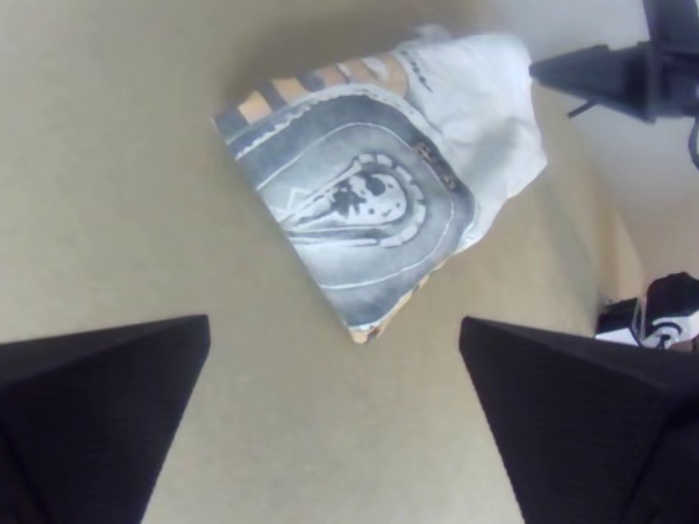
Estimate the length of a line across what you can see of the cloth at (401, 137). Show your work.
True size ~ 15.3 cm
Opposite edges: (351, 60), (472, 244)
Apparent size = sqrt((472 - 351)**2 + (244 - 60)**2) = 220 px
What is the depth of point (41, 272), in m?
0.188
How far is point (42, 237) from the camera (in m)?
0.194
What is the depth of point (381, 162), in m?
0.265
